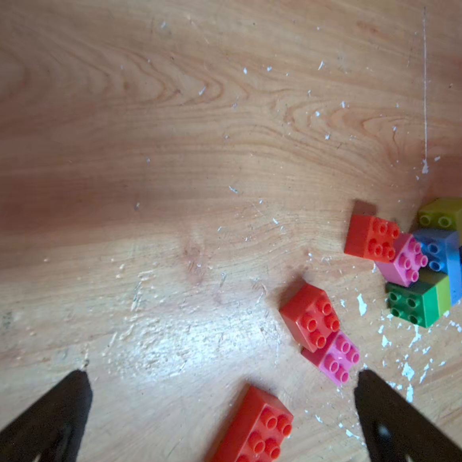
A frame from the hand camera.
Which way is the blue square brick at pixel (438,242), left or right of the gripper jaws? right
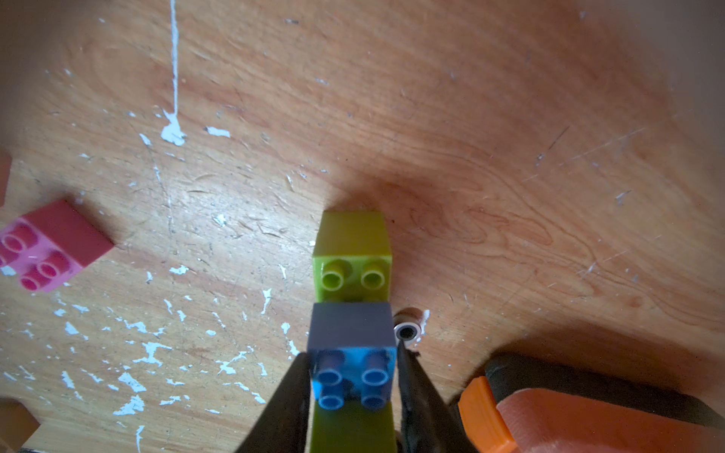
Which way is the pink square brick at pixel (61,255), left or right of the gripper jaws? left
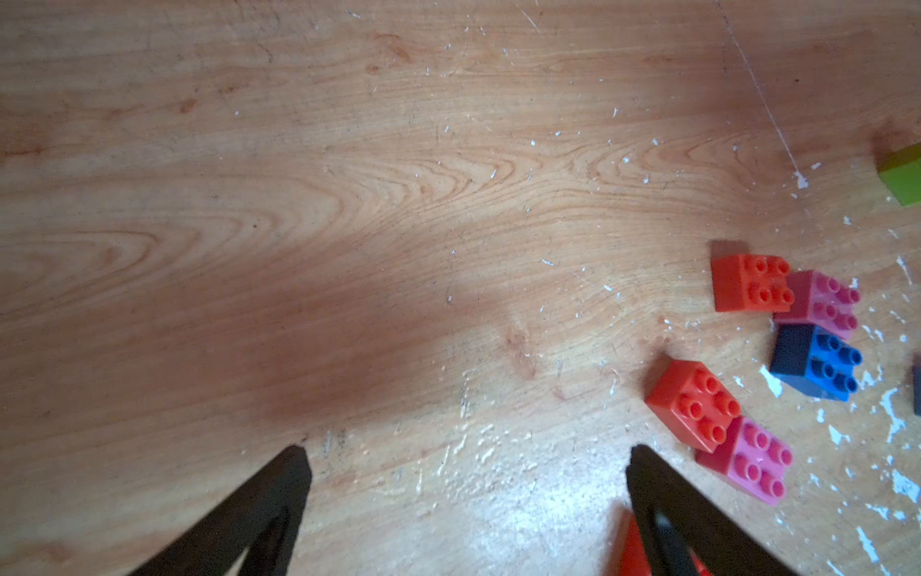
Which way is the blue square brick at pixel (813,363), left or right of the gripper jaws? right
